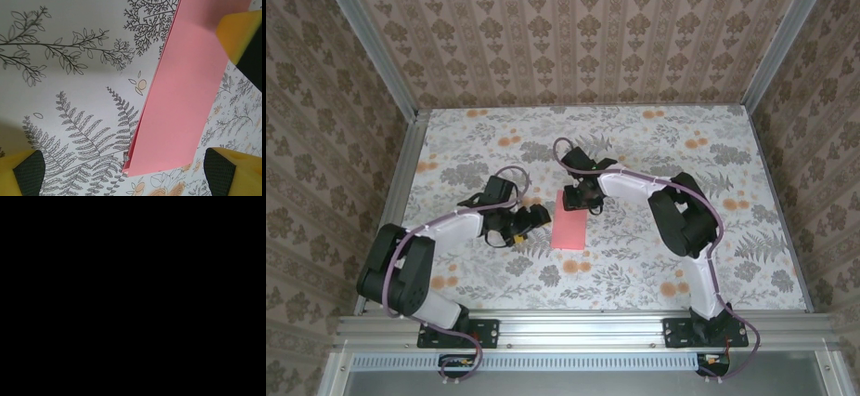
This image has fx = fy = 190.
<question>Along the gripper's pointing direction, how far is the fingertip plane from the sheet at pixel <181, 93> in cm?</question>
<answer>7.3 cm.</answer>
<question>Does the extended centerline of the gripper come within 3 cm of the sheet at pixel <181, 93>? Yes or no?</question>
<answer>No.</answer>
